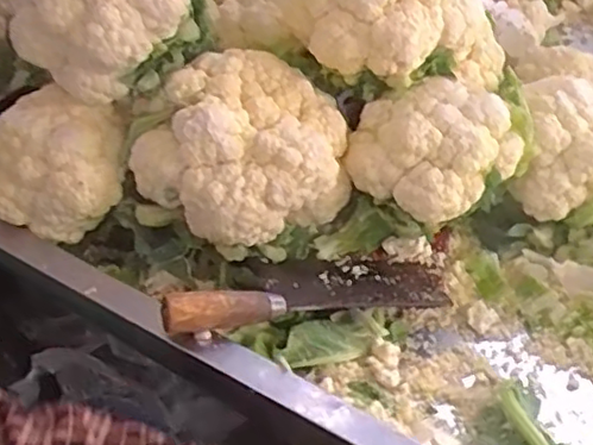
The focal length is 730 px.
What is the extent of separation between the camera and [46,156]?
2.209ft

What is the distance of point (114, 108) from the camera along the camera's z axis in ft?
2.306

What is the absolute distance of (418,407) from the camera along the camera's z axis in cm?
63.3

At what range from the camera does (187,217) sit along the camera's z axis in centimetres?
67.6

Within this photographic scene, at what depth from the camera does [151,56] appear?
0.663 metres

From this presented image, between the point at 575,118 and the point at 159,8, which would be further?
the point at 575,118

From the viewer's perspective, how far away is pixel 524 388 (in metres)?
0.652

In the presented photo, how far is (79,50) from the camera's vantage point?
65.7 centimetres

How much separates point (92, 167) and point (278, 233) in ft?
0.601

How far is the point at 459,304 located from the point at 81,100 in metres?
0.419

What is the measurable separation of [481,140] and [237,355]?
0.942ft

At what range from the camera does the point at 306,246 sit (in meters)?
0.724

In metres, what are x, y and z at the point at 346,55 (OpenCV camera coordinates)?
(0.046, -0.154, 0.675)

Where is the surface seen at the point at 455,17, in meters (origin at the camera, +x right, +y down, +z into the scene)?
(0.144, -0.185, 0.659)

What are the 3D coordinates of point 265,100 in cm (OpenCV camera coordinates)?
(-2.8, -11.2, 67.2)

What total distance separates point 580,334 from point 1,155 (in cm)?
56.8

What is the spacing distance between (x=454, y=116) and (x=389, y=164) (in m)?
0.075

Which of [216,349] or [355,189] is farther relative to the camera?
[355,189]

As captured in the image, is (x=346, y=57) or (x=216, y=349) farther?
(x=346, y=57)

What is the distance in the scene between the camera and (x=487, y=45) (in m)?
0.808

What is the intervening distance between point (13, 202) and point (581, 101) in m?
0.560
